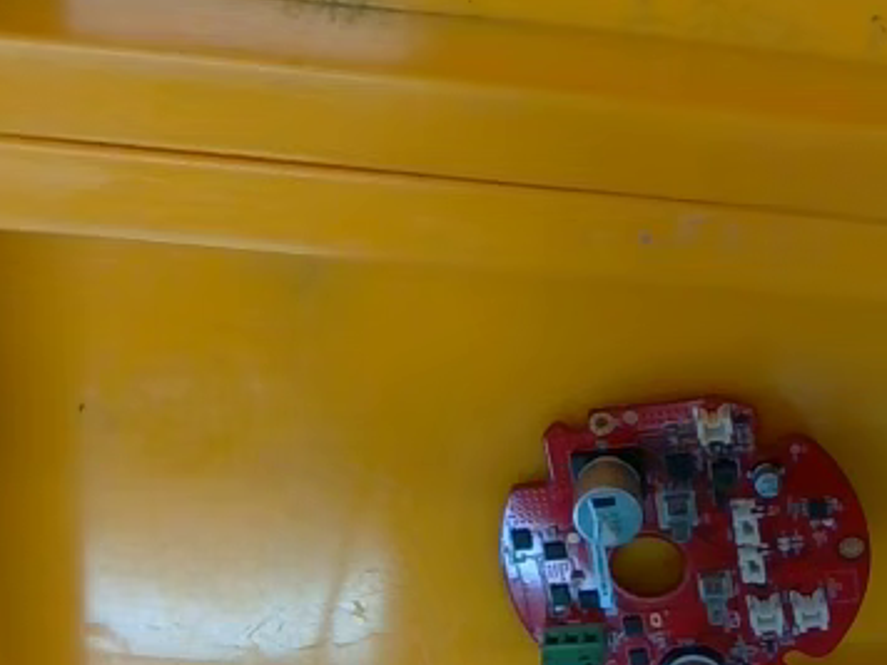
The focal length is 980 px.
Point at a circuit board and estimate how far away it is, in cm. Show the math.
Location: (763, 556)
Edges: (502, 551), (868, 551)
Size in the image = 868 - 502 = 366 px
True size ≈ 9.1 cm
Distance from the camera = focal length · true size / size in the image = 980 · 9.1 / 366 = 24.4 cm
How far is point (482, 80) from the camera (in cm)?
15.5
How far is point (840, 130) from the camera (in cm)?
15.7
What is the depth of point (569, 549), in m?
0.250
